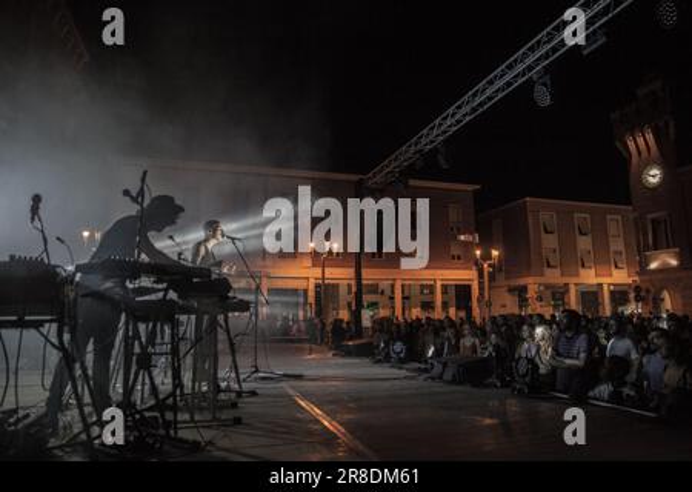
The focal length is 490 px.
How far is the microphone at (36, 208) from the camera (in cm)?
358.2
